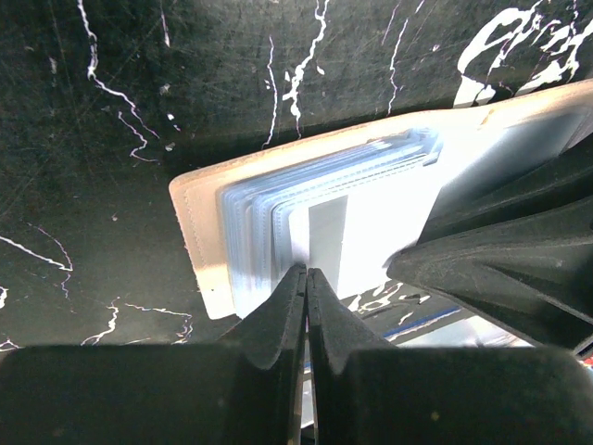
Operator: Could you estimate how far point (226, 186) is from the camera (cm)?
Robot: 11.0 cm
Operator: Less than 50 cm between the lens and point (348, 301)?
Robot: yes
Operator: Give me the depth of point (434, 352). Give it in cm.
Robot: 3.3 cm
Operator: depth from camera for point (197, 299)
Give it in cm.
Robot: 17.1 cm
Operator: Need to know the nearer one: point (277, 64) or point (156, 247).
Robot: point (277, 64)
